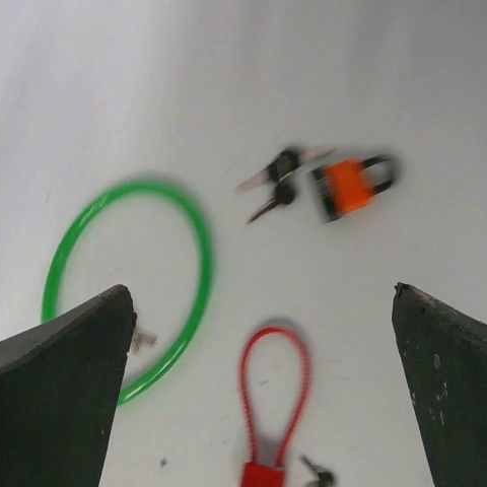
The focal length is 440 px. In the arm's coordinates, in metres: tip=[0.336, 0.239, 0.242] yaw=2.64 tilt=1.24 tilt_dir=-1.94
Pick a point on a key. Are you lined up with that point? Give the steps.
Key: pixel (283, 198)
Spot straight below the gripper: (363, 351)
Offset right in the image ~ -0.062 m
Offset up in the image ~ 0.137 m
Image right, in the arm's axes = (cos(yaw), sin(yaw)) = (cos(2.64), sin(2.64)) = (-0.877, 0.481)
Image up, in the arm's axes = (-sin(yaw), cos(yaw)) = (-0.481, -0.877)
Move = offset right * image right + offset up * image up = -0.062 * (-0.877, 0.481) + 0.137 * (-0.481, -0.877) = (-0.012, -0.150) m
Goal = tip + move = (0.336, 0.239) + (-0.012, -0.150) = (0.324, 0.089) m
Length of the move = sqrt((-0.012)**2 + (-0.150)**2) = 0.150 m
Lined up (within 0.02 m)? 0.150 >= 0.02, so no
